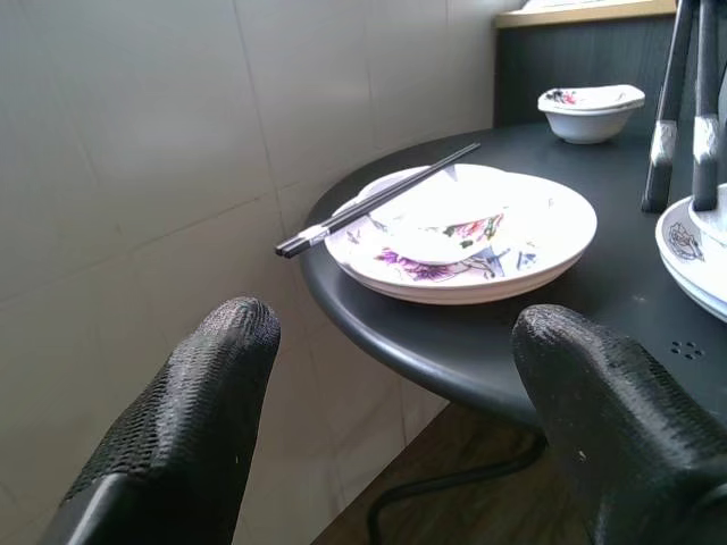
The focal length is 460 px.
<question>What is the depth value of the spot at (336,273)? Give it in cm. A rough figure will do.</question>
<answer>about 40 centimetres</answer>
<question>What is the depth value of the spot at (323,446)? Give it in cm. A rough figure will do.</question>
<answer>about 82 centimetres</answer>
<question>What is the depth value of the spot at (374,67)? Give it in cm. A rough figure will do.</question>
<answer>about 66 centimetres</answer>
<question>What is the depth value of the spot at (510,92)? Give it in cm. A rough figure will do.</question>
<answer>about 89 centimetres</answer>
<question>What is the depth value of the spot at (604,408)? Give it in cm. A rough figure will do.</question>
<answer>about 7 centimetres</answer>
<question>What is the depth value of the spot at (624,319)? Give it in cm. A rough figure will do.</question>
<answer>about 30 centimetres</answer>
